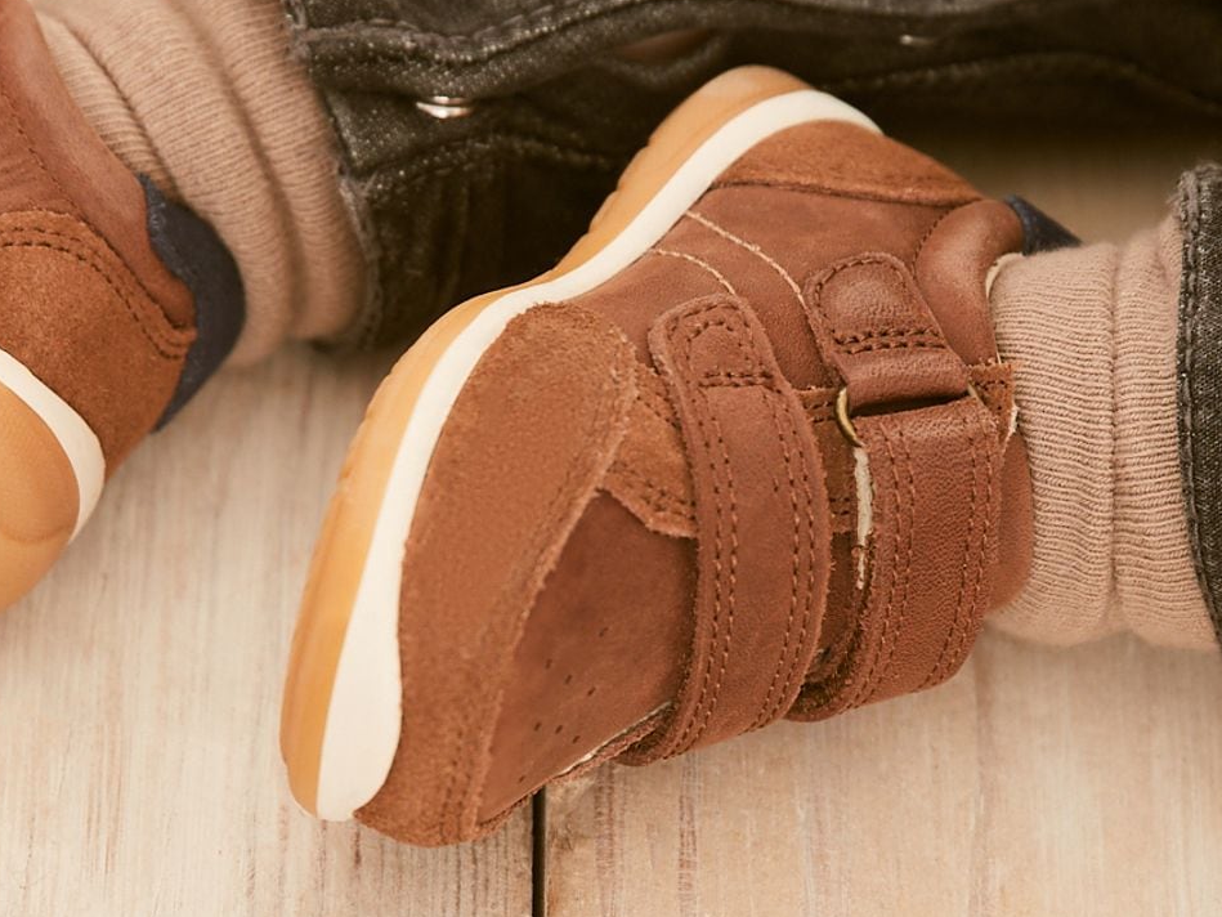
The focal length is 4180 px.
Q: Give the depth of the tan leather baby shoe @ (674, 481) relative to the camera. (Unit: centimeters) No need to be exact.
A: Looks like 52 cm.
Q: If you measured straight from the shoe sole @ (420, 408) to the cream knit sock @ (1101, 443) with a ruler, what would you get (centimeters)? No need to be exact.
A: I get 9 cm.
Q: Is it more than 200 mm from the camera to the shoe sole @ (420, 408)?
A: Yes.
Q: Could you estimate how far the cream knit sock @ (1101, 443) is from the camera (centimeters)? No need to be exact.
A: About 54 cm from the camera.
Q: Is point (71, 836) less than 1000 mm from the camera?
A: Yes.
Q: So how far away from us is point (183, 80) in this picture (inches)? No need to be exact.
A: The depth is 22 in.
